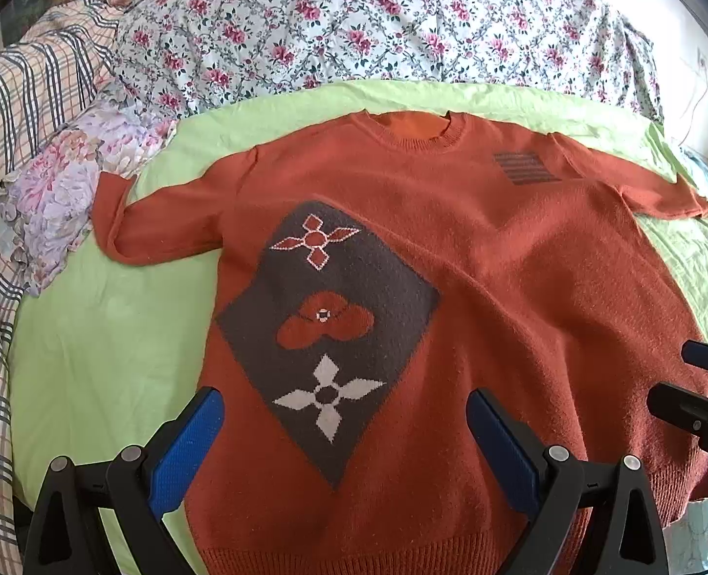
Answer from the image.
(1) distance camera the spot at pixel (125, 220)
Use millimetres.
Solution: The depth is 356 millimetres.
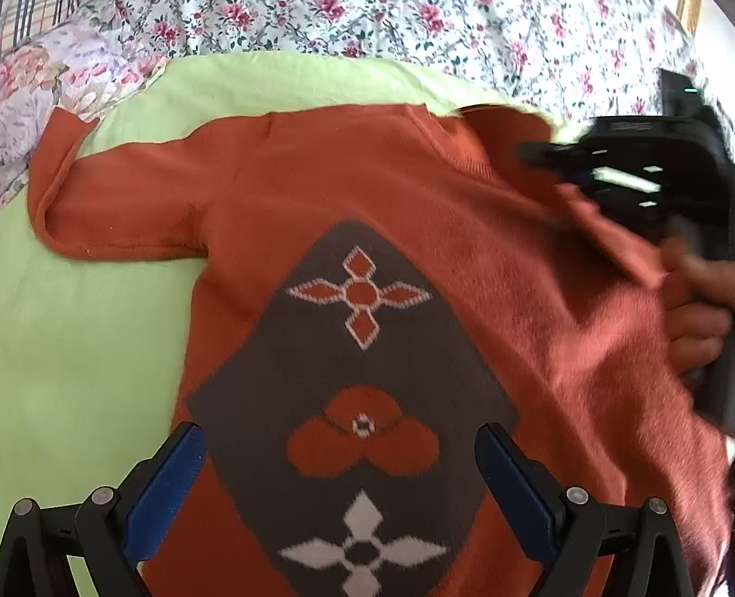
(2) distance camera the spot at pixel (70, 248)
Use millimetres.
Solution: The depth is 185 millimetres.
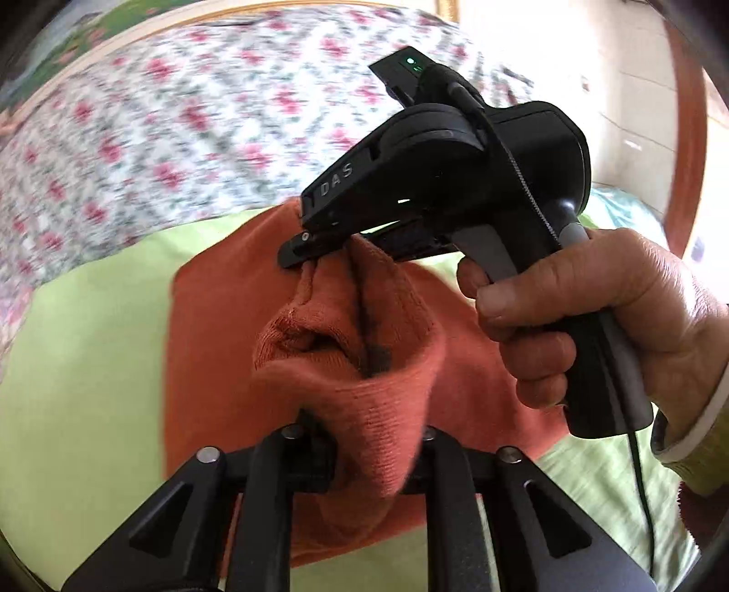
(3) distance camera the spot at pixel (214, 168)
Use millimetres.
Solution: The depth is 347 millimetres.
